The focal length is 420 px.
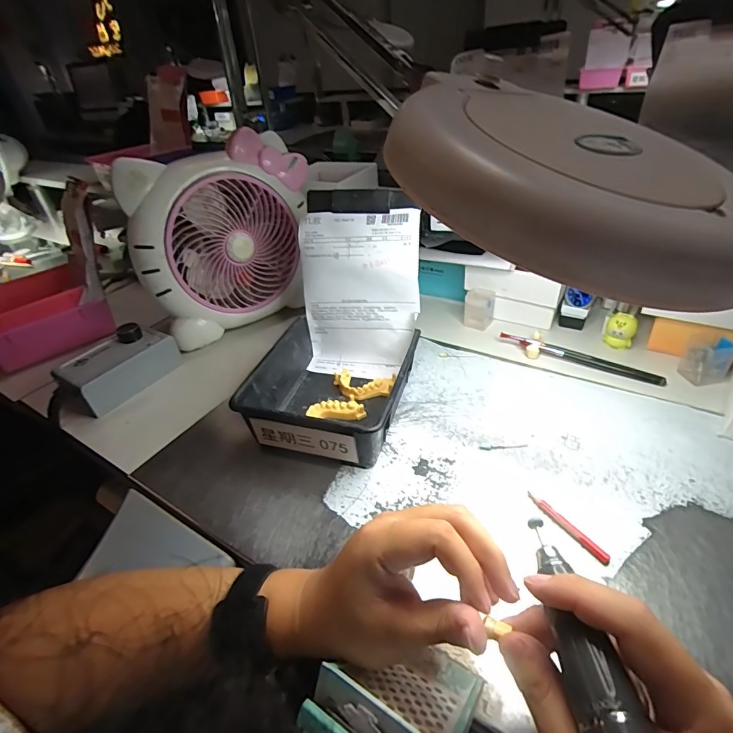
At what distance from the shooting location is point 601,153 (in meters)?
0.226

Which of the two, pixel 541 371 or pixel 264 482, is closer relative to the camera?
pixel 264 482

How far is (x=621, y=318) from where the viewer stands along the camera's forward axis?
526 mm

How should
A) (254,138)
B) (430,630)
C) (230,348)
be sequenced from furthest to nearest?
1. (230,348)
2. (254,138)
3. (430,630)

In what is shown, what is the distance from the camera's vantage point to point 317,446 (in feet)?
1.384

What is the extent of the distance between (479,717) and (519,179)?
31.0cm

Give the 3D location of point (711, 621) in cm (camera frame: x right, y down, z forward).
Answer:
(23.8, 17.5, 29.1)

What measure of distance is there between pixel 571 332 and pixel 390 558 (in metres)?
0.470

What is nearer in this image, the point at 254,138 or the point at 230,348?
the point at 254,138

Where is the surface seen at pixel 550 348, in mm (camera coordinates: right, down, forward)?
(235, -23, 539)

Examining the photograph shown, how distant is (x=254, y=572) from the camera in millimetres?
294

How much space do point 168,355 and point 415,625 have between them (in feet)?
1.617

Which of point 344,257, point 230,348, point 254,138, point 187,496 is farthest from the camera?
point 230,348

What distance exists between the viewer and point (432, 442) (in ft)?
1.468

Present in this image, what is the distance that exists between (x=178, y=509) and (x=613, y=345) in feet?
1.789

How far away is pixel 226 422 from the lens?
49.1 centimetres

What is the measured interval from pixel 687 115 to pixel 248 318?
613mm

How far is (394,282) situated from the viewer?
1.625 feet

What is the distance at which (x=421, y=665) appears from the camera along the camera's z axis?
0.915 feet

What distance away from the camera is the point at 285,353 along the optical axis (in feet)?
1.673

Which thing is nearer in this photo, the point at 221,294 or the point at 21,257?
the point at 221,294

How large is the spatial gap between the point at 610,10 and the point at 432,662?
80.64 inches

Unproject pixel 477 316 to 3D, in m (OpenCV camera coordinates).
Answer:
(0.159, -0.072, 0.606)
